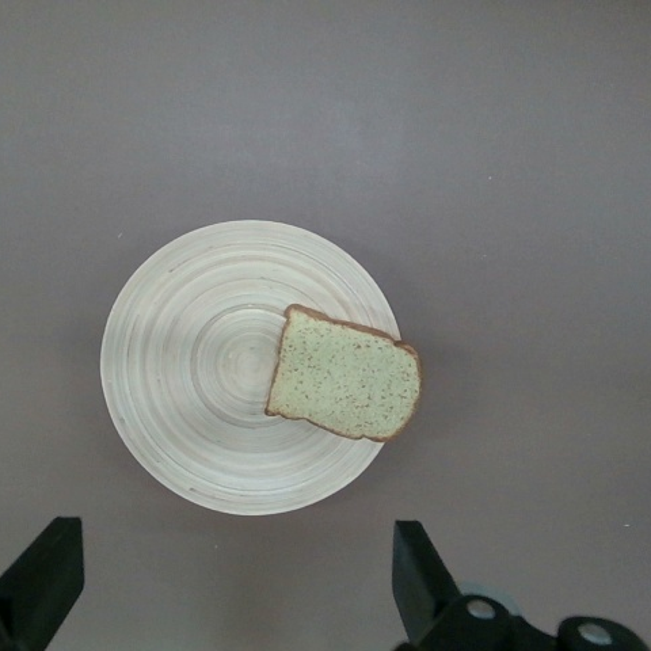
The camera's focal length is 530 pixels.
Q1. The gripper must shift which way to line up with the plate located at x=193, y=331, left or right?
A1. left

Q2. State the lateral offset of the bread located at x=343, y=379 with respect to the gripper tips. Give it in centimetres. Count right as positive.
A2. +7.7

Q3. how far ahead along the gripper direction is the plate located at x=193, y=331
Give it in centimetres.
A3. 37.8

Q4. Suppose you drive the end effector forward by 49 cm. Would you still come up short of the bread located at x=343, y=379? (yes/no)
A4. no

